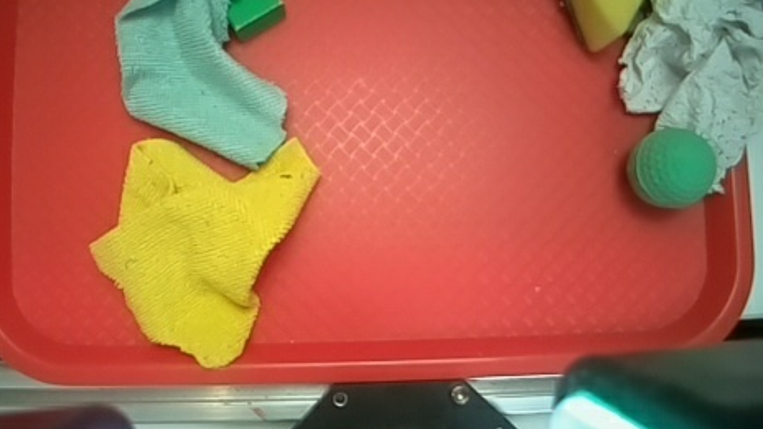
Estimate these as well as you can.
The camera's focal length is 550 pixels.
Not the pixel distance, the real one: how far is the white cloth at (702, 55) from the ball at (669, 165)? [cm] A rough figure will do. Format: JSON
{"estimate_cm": 7}
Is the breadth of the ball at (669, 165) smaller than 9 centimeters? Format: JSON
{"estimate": true}
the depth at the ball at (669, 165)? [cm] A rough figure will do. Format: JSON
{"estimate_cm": 26}
